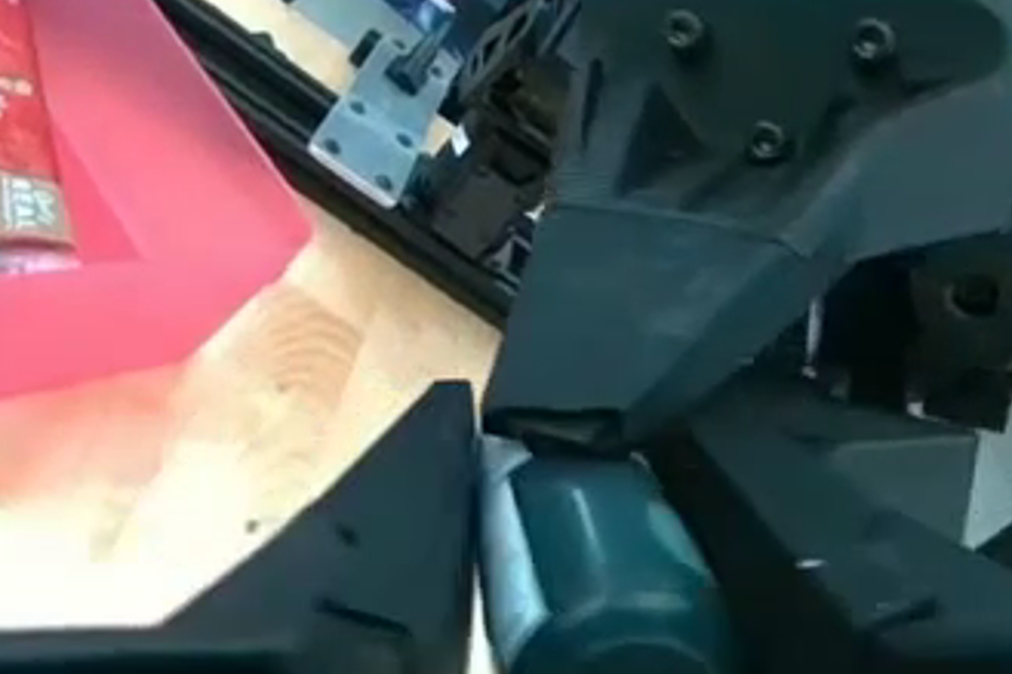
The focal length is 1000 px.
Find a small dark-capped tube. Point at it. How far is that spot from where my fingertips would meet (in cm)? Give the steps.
Where the fingertips would meet: at (559, 415), depth ≈ 11.0 cm
Small dark-capped tube: at (604, 604), depth ≈ 7.3 cm
Ahead = object depth − fingertip depth = 7.3 − 11.0 = -3.7 cm
Right of the fingertips ≈ 0.0 cm
Down from the fingertips ≈ 0.8 cm
Total distance = √(ahead² + right² + down²) = √((-3.7)² + 0.0² + 0.8²) = 3.8 cm
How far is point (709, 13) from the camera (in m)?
0.13
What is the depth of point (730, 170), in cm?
12.2
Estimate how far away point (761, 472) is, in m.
0.08
